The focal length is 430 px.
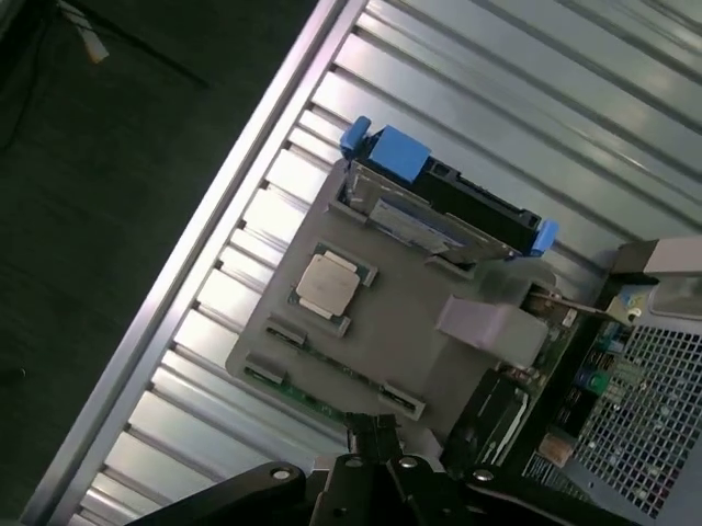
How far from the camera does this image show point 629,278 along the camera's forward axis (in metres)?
0.348

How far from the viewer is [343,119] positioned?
1.243 feet

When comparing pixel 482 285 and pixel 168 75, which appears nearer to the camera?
pixel 482 285

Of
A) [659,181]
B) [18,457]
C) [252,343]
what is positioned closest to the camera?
[252,343]

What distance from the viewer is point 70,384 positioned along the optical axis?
117.8 cm

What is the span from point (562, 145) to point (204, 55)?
1156 mm

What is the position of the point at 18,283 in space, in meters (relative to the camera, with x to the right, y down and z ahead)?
(-0.928, 0.043, 1.193)

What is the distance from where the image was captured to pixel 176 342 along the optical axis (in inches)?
14.59

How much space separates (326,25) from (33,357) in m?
1.260

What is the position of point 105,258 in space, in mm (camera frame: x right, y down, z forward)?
(-682, -28, 1197)

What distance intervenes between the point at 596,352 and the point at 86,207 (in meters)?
1.294

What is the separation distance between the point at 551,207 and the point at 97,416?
1.423 ft

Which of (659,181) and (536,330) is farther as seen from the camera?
(659,181)

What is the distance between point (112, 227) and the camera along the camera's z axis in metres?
1.202

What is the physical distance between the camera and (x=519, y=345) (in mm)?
231

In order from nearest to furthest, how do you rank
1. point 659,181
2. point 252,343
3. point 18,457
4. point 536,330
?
point 536,330
point 252,343
point 659,181
point 18,457

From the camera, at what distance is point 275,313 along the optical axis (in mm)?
363

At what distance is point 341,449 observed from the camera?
0.370 metres

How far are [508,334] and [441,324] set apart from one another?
0.131 metres

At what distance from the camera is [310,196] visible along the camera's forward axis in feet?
1.229

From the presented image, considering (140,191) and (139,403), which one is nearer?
(139,403)

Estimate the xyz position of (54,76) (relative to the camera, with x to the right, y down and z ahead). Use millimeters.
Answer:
(-847, -550, 1222)

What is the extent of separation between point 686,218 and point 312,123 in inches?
13.64
